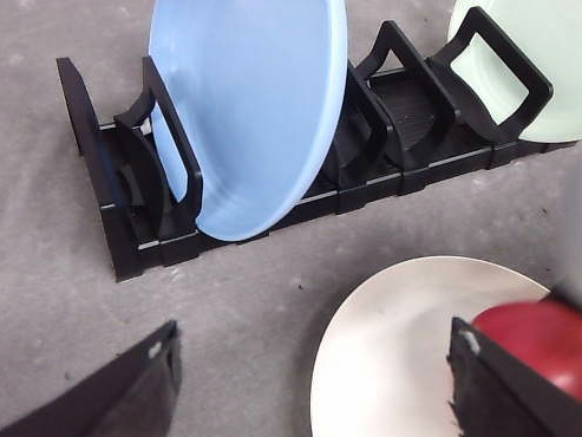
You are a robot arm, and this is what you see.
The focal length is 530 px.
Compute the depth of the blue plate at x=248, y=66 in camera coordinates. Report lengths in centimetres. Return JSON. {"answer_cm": 33.4}
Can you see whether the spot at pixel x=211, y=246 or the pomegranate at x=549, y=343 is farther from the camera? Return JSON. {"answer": "spot at pixel x=211, y=246"}
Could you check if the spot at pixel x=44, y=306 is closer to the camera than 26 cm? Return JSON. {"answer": false}
